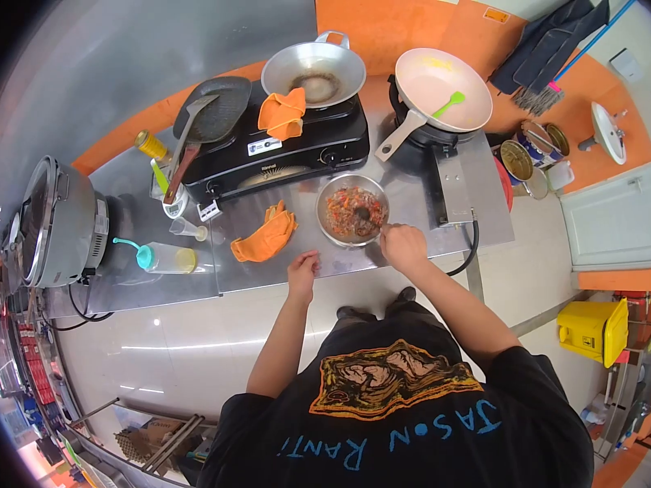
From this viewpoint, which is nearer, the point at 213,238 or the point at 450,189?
the point at 450,189

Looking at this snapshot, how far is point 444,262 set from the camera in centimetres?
169.4

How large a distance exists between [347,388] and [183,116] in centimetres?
81.5

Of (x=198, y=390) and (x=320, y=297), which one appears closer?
(x=320, y=297)

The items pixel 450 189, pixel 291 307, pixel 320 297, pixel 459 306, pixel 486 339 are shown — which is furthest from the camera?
pixel 320 297

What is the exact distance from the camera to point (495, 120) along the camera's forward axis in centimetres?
135.5

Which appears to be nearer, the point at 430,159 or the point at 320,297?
the point at 430,159

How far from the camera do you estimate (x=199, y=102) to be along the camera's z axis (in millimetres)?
626

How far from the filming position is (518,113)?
1.138 m

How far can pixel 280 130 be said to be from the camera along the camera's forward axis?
20.84 inches

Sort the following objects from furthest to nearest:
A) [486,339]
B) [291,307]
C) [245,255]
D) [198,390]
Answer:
[198,390]
[245,255]
[291,307]
[486,339]

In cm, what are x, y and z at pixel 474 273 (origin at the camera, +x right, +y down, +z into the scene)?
(104.1, 20.7, 154.1)

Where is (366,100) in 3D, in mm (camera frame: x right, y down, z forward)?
(153, -580, 885)

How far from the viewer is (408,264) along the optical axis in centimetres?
46.4

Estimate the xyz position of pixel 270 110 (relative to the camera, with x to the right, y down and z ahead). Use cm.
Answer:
(-13.3, -30.7, 51.5)

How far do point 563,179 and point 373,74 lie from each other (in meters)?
1.976

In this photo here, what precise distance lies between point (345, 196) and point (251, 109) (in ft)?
1.306

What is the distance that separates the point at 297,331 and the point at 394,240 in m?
0.285

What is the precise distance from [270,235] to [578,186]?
8.265 feet

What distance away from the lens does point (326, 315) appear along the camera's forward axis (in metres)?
1.547

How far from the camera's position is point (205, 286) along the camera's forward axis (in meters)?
0.730

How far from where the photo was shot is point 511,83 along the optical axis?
28.18 inches

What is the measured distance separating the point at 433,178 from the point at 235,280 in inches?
28.09
